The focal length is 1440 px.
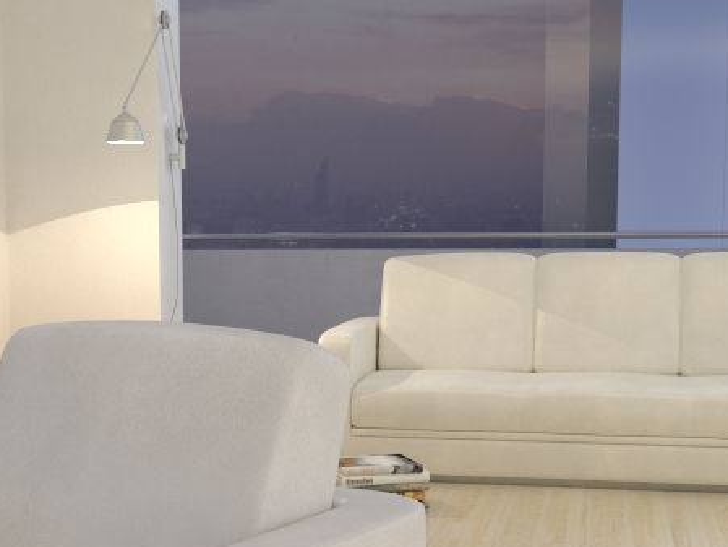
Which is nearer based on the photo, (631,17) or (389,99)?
(631,17)

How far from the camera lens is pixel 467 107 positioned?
48.2 feet

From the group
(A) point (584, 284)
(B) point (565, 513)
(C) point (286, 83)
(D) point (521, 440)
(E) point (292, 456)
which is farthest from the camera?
(C) point (286, 83)

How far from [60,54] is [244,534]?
453cm

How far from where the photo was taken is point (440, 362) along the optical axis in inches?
237

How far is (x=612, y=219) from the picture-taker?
8.49 metres

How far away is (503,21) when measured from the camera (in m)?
14.9

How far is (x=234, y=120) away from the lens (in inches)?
527

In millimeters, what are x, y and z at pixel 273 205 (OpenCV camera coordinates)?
(-861, -638, 13630)

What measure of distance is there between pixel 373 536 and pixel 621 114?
664 cm

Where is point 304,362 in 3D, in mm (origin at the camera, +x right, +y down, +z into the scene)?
(-92, 136, 2191)

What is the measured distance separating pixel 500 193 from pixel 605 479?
9.68 metres

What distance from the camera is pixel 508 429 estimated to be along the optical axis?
5454 mm

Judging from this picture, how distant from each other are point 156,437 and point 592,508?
10.2 ft

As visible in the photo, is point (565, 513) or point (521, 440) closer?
point (565, 513)

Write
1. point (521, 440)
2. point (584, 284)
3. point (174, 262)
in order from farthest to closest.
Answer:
1. point (174, 262)
2. point (584, 284)
3. point (521, 440)

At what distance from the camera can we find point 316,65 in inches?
544

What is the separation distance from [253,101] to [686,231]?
598cm

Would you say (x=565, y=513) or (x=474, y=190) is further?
(x=474, y=190)

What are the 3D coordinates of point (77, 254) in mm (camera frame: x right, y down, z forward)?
(-1268, -88, 6299)

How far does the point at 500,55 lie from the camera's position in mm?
14876

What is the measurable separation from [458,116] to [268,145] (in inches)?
84.3

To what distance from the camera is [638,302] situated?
234 inches
